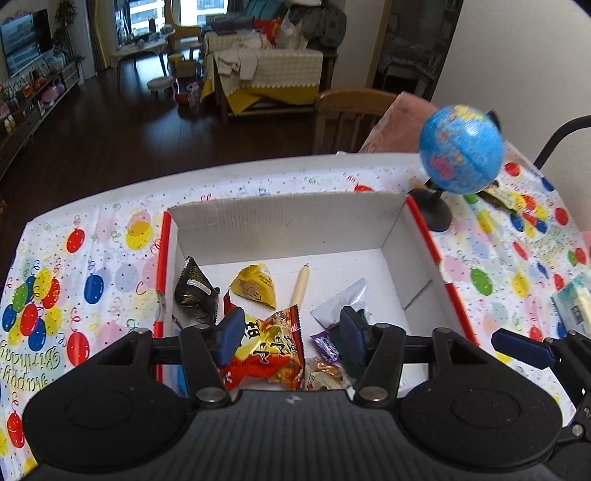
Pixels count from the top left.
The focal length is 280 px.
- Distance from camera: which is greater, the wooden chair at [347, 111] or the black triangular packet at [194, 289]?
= wooden chair
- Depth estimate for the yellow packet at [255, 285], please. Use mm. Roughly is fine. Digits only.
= 306
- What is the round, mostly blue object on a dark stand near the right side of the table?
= It is a small globe.
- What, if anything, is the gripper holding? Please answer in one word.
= Nothing
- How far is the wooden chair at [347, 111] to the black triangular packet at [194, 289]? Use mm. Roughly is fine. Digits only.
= 689
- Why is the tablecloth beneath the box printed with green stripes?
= The tablecloth is not printed with green stripes; it has a pattern of colourful balloons on a white background.
